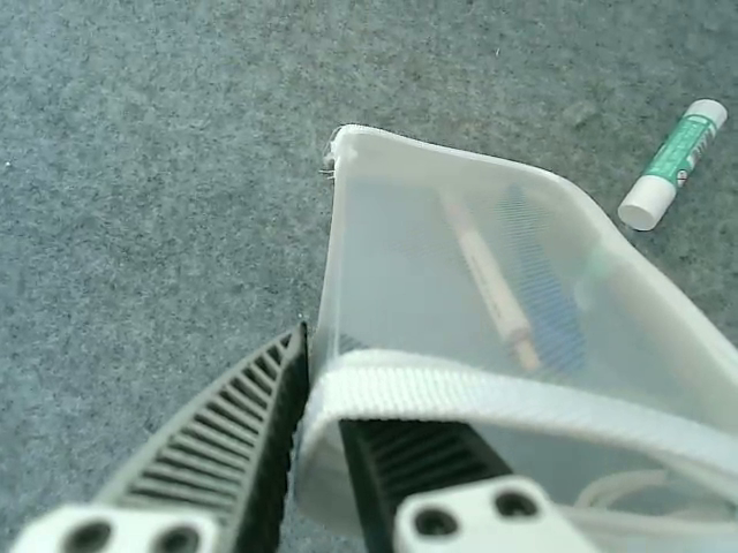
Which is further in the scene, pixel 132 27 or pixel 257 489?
pixel 132 27

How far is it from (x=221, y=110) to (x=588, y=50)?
19.0 centimetres

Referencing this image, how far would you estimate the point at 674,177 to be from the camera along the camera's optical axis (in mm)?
243

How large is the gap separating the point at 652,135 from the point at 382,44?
0.14m

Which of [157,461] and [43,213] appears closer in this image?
[157,461]

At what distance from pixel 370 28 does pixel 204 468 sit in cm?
24.9

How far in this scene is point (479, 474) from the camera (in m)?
0.08

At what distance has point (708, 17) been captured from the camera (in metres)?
0.28

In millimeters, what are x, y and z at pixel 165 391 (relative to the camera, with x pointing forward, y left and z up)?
(224, 87, -47)

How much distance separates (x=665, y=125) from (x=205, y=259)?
0.23 meters

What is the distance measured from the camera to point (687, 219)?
0.25m

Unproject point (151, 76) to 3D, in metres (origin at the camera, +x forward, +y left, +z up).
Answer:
(0.261, 0.108, 0.102)

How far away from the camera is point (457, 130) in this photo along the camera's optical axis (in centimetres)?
25.9

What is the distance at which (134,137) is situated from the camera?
25.2 cm

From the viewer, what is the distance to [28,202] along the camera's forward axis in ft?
0.79

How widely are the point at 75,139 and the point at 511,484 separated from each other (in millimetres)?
256

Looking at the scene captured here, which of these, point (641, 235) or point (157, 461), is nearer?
point (157, 461)

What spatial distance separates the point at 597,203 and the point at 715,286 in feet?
0.21

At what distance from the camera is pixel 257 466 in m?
0.09

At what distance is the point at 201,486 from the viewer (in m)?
0.08

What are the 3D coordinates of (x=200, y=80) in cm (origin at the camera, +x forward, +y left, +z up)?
(26.1, 8.4, 10.0)
